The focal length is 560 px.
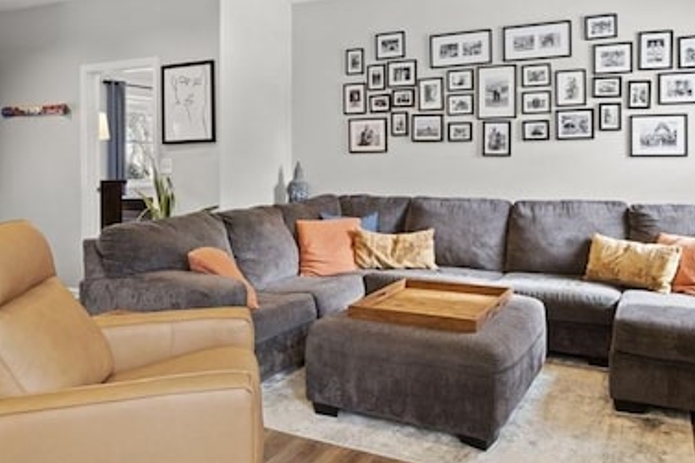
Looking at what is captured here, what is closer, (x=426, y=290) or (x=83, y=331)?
(x=83, y=331)

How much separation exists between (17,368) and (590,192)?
3.55m

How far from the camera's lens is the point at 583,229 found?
3647 mm

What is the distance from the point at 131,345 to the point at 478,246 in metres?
2.55

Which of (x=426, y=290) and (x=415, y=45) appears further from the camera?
(x=415, y=45)

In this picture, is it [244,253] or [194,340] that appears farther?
[244,253]

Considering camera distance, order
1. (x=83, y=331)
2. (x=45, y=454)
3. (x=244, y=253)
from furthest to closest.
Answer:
(x=244, y=253), (x=83, y=331), (x=45, y=454)

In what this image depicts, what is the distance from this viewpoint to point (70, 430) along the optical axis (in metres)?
1.36

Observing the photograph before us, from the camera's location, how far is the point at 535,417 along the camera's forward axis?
2.58 meters

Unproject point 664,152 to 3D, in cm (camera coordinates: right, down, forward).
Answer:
(218, -54, 362)

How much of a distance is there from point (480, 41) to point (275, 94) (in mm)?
1827

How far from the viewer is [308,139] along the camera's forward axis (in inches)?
200

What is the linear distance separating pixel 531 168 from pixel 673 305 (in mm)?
1692

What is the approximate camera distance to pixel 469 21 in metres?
4.22

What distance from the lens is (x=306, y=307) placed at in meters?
3.21

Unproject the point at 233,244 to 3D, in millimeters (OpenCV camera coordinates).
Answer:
(-677, 63, 3561)

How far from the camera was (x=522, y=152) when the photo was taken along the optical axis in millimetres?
4136

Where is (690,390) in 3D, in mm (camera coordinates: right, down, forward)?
(1503, 692, 2403)

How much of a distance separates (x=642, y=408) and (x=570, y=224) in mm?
1426

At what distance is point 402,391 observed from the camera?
95.7 inches

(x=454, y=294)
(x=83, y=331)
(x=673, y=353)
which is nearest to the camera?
(x=83, y=331)

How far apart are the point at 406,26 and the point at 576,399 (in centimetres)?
312

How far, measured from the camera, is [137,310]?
9.42 ft
